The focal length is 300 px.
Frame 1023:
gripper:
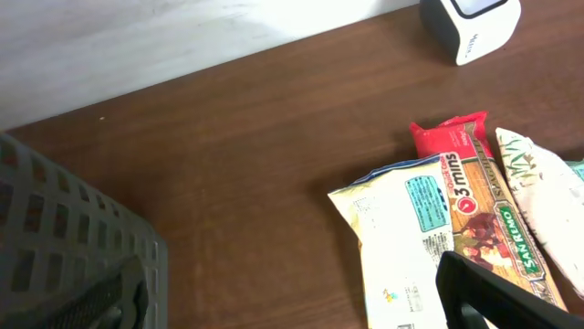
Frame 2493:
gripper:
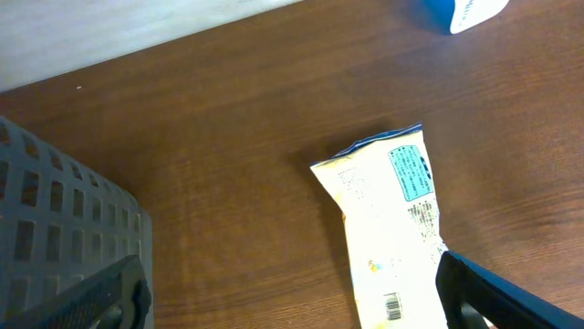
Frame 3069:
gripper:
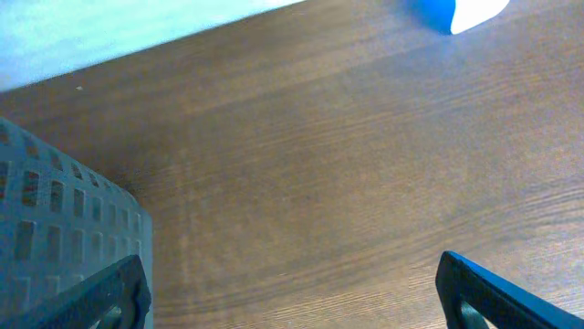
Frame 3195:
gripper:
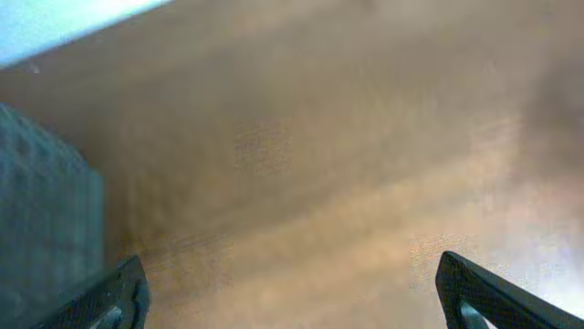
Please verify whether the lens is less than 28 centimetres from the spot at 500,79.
No.

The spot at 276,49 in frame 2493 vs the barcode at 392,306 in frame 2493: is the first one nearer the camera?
No.

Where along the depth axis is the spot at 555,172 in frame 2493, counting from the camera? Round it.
About 34 centimetres.

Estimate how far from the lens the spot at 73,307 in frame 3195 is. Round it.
About 7 centimetres.

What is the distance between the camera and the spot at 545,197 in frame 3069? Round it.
About 33 centimetres.

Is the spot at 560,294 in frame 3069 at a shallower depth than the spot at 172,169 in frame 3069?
Yes.

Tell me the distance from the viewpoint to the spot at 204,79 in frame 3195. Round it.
About 42 centimetres.

